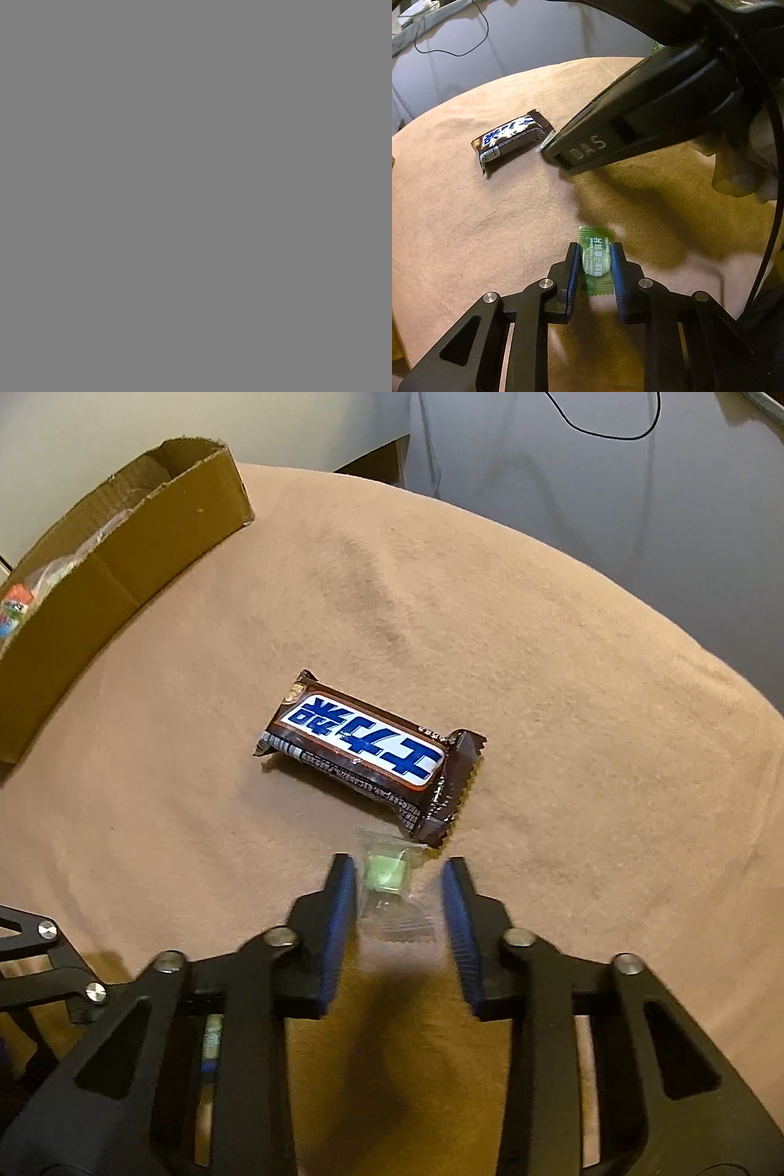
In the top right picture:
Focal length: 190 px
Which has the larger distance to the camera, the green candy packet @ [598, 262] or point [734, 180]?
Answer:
green candy packet @ [598, 262]
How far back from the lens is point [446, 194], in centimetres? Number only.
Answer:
14.0
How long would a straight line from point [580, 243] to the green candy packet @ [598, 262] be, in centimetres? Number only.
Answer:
1.8
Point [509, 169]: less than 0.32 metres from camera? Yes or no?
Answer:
Yes
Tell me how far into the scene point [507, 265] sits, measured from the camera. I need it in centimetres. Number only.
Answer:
11.8
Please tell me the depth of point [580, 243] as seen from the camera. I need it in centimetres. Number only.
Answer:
11.7
